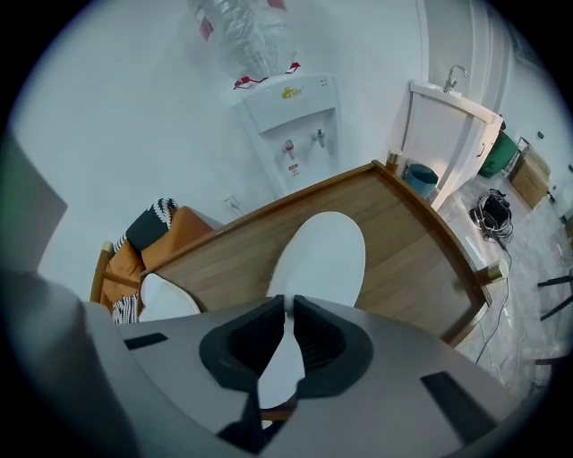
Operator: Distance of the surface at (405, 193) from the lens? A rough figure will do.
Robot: Roughly 7 inches.
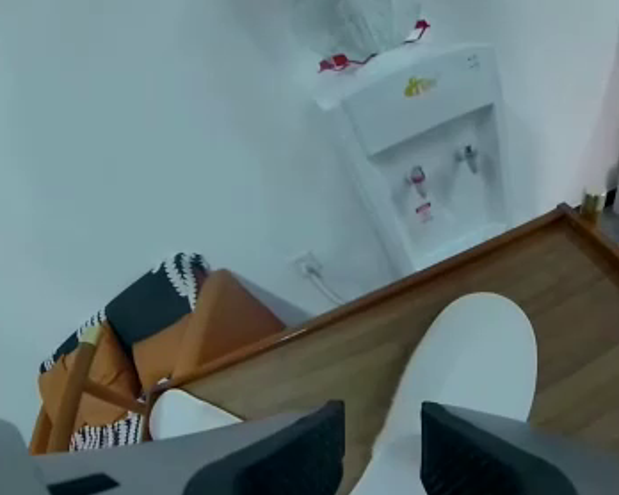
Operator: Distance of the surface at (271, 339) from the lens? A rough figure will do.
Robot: Roughly 13 inches.
